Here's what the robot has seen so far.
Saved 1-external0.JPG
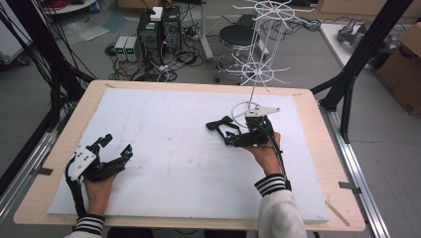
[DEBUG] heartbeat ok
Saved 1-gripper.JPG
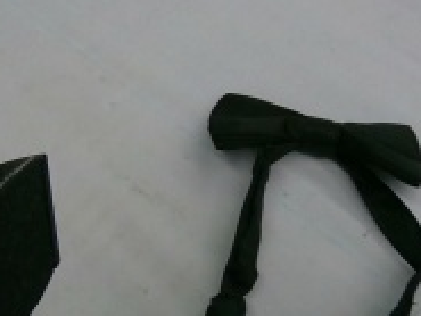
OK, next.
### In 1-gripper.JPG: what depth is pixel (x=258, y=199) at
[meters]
approx. 0.208 meters

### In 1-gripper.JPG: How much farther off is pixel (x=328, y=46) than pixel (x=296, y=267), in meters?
approx. 0.081 meters

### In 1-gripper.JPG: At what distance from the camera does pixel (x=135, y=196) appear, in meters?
approx. 0.221 meters

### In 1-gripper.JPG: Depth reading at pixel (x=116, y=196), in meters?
approx. 0.221 meters

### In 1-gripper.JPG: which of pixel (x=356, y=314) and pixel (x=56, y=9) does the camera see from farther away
pixel (x=56, y=9)

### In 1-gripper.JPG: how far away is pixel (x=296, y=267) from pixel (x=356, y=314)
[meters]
approx. 0.029 meters

